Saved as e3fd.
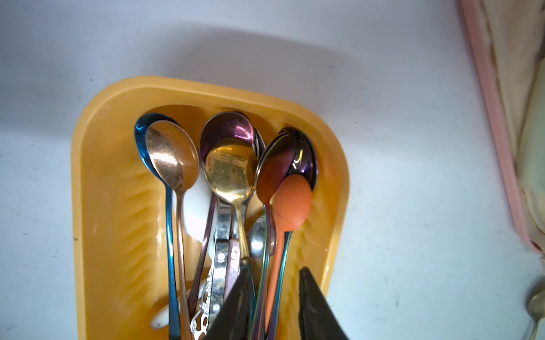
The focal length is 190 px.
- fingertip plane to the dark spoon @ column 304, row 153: 6.0 cm.
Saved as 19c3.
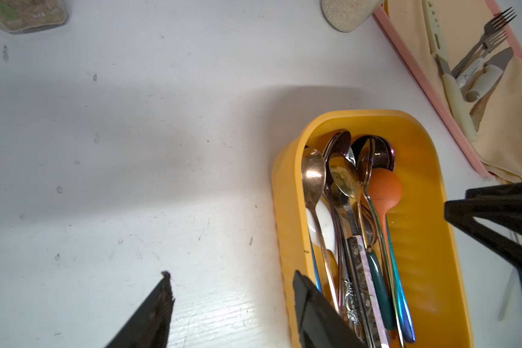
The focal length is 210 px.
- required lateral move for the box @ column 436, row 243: Right.
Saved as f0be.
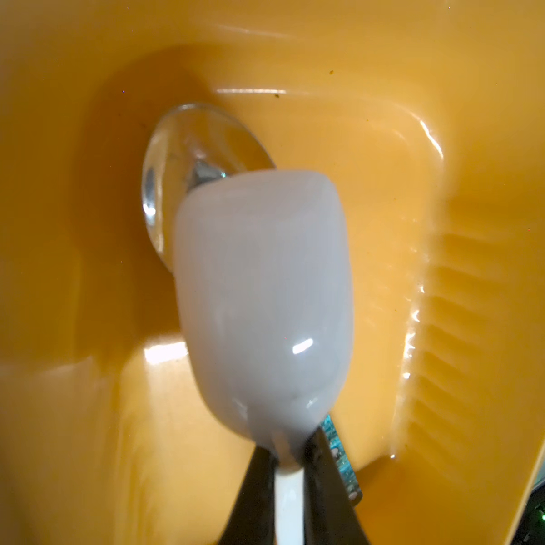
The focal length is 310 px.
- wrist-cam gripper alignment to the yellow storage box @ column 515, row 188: Right by 8.6 cm, up by 6.1 cm.
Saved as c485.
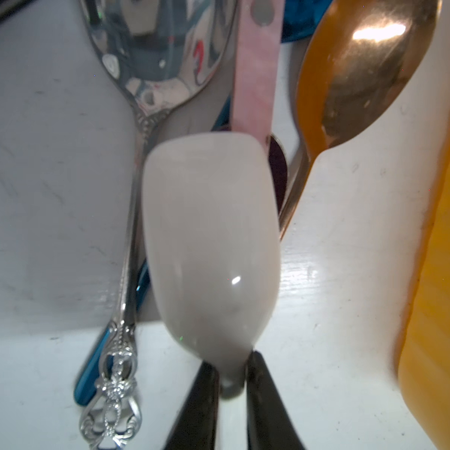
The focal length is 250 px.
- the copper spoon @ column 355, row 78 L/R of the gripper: Right.
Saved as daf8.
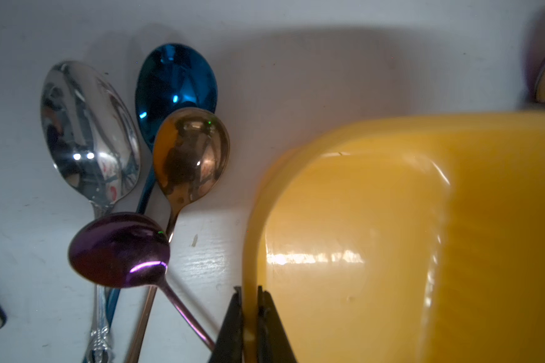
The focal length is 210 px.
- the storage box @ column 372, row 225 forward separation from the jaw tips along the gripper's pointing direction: 5.6 cm.
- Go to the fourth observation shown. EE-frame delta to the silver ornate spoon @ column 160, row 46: Left by 2.2 cm, up by 9.8 cm, forward by 3.0 cm.
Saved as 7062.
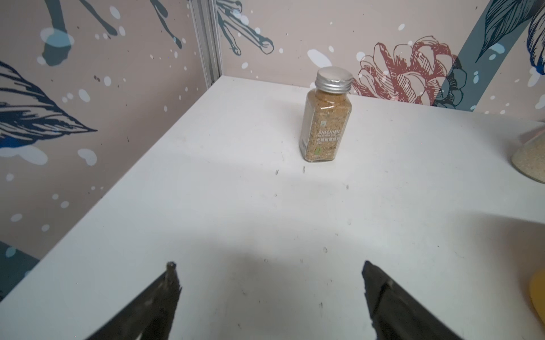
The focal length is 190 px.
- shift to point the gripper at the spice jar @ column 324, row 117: Right by 6.6 cm, up by 3.3 cm.
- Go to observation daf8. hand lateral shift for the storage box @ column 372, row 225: Right by 8.7 cm.
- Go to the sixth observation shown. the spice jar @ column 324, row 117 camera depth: 23.5 cm.
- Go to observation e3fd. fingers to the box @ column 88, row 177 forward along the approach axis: 3.3 cm.
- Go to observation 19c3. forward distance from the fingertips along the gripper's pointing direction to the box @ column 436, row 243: 8.7 cm.
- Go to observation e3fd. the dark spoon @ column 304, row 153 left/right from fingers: Right by 2.1 cm.
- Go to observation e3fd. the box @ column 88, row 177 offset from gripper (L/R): Left by 10.6 cm.
